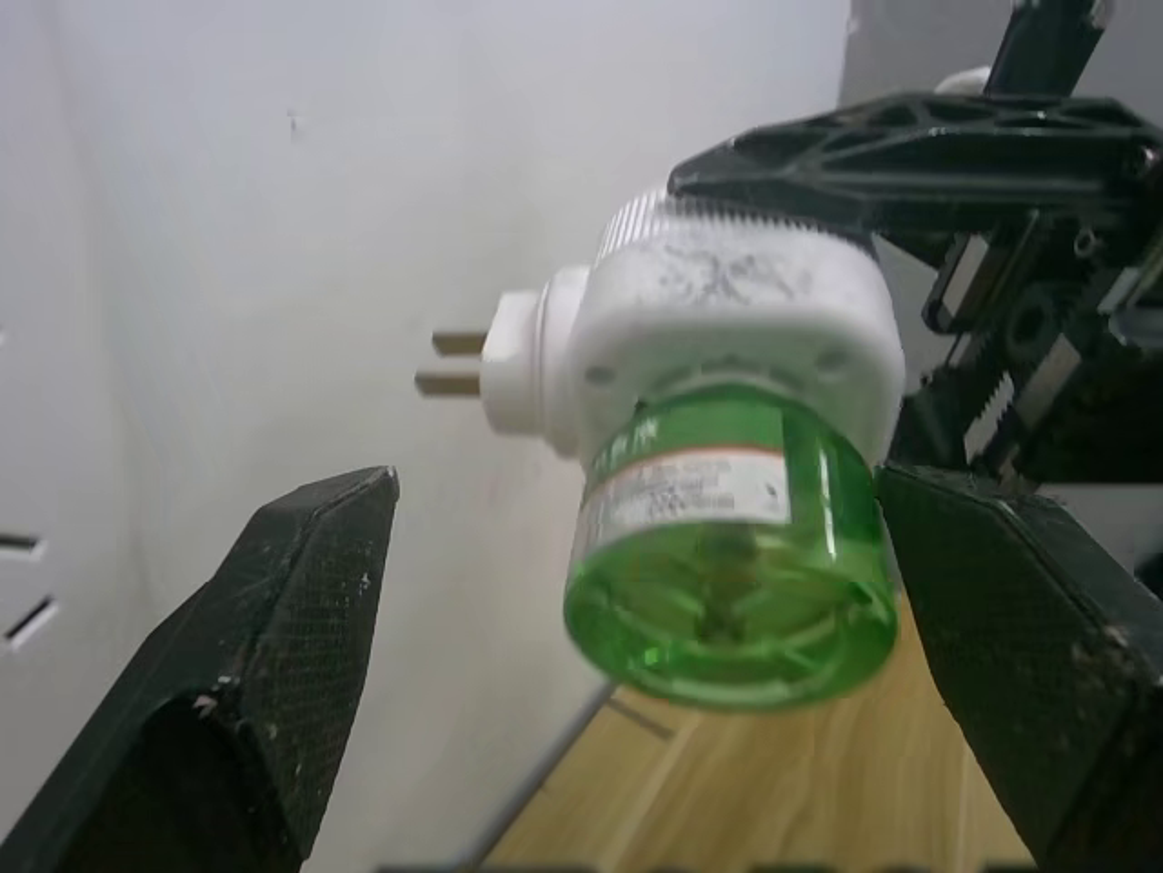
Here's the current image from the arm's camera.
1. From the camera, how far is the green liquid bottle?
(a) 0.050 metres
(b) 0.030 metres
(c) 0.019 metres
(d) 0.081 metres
(d) 0.081 metres
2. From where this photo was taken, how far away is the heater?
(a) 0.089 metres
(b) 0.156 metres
(a) 0.089 metres
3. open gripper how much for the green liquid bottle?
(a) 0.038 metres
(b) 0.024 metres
(a) 0.038 metres
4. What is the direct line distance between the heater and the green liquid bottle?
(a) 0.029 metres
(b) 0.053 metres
(a) 0.029 metres
